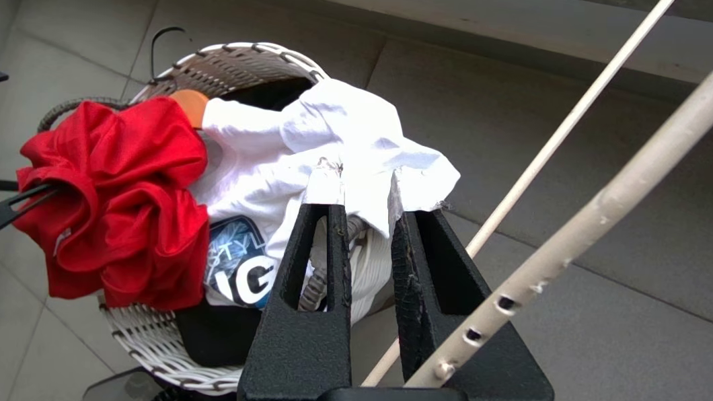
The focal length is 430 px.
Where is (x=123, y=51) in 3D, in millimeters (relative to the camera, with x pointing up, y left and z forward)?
(364, 568, 1024)

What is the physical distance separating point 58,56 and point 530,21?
1.210 metres

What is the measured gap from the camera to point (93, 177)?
0.386 metres

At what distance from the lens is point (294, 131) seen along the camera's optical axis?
34.8cm

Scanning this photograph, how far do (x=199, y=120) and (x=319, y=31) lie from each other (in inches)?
16.78

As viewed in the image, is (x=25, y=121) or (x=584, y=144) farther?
(x=25, y=121)

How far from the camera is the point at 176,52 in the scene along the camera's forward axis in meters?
0.943

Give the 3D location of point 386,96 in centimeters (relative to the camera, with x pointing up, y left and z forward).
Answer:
(17.3, -4.9, 73.0)

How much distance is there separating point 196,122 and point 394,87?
38.1 cm

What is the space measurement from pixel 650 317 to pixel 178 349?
1.818 ft

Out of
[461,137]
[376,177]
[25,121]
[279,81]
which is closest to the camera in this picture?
[376,177]

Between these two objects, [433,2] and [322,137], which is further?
[433,2]

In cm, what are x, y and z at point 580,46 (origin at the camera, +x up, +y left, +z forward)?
(18.6, -27.0, 53.8)

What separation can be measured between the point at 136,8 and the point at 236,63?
758mm

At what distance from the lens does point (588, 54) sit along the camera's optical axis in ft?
1.803

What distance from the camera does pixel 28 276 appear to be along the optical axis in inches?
42.82

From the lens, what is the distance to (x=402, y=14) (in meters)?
0.648

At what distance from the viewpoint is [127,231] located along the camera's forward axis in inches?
15.02

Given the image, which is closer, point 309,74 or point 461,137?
point 309,74

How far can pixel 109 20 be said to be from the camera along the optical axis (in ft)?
3.475

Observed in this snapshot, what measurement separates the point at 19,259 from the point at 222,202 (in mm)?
1070

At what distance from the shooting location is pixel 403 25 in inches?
27.12

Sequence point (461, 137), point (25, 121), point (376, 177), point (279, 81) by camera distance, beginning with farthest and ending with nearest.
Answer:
point (25, 121) > point (461, 137) > point (279, 81) > point (376, 177)
